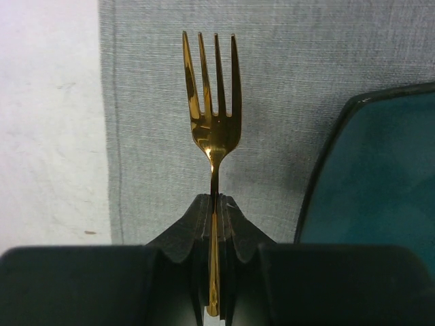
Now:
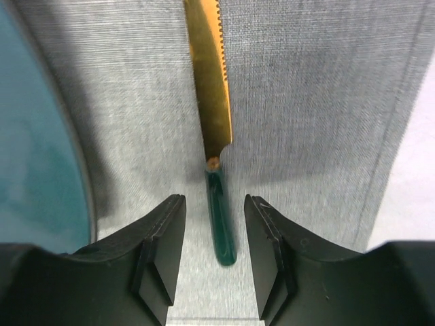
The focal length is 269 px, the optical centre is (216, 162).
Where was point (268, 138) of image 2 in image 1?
out of view
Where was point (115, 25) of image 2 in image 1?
out of view
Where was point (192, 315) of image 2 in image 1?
out of view
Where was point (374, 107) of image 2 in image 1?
out of view
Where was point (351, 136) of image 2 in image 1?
out of view
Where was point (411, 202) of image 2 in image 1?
out of view
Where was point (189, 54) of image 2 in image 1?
out of view
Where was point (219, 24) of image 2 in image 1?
out of view
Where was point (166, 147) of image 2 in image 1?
out of view
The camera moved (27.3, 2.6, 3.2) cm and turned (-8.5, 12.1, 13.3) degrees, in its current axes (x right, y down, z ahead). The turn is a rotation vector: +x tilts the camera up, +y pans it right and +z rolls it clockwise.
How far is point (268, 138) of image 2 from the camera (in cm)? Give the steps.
Match in image 1: out of view, so can't triangulate
Depth ~ 14.5 cm
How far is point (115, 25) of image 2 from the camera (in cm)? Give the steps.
Match in image 1: out of view, so can't triangulate
Depth ~ 11.7 cm
